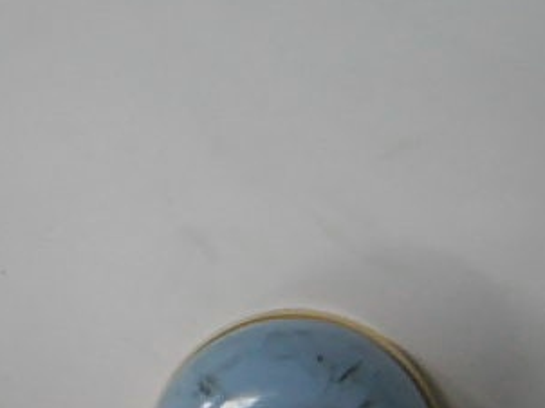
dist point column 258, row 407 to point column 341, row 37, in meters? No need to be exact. 0.09
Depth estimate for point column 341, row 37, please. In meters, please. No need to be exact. 0.21
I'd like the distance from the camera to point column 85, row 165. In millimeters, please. 207
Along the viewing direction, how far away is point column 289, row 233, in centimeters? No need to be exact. 20
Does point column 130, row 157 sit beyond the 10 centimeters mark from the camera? yes
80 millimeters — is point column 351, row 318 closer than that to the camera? no
